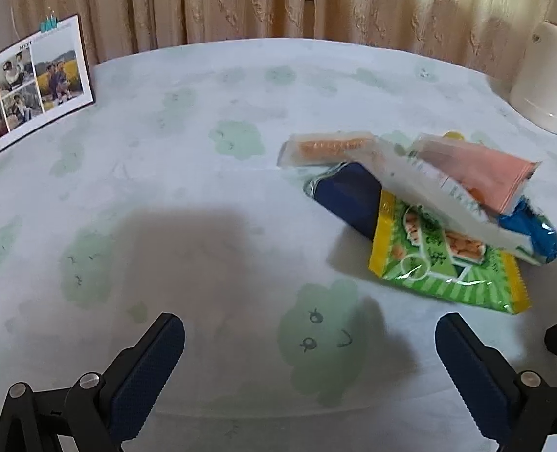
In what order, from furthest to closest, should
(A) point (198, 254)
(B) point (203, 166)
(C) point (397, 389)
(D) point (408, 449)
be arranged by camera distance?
(B) point (203, 166) > (A) point (198, 254) > (C) point (397, 389) > (D) point (408, 449)

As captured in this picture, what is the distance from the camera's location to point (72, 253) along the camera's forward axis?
178 mm

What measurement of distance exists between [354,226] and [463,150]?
94 millimetres

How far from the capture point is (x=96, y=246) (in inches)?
7.20

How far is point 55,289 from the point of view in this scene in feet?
0.519

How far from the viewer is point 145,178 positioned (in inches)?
9.06

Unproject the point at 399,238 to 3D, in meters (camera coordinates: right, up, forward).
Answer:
(0.060, -0.006, 0.141)

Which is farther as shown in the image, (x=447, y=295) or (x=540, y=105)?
(x=540, y=105)

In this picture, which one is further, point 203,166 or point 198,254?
point 203,166

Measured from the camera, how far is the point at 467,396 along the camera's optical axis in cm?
7.1

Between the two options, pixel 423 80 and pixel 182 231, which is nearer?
pixel 182 231

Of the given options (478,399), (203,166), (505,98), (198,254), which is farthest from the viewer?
(505,98)

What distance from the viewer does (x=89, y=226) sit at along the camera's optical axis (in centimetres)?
19.6

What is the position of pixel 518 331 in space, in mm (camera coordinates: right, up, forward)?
(146, -66, 134)

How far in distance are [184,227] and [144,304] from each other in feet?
0.193

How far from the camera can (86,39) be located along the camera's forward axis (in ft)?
2.185

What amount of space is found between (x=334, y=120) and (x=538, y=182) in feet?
0.776

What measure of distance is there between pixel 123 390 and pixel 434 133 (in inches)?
13.10

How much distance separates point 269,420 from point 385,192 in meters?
0.139

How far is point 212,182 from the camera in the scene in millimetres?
224

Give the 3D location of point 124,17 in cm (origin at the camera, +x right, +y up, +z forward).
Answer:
(-48.3, 61.8, 65.7)

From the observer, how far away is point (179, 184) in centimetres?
22.4

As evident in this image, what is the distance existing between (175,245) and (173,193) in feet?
0.165
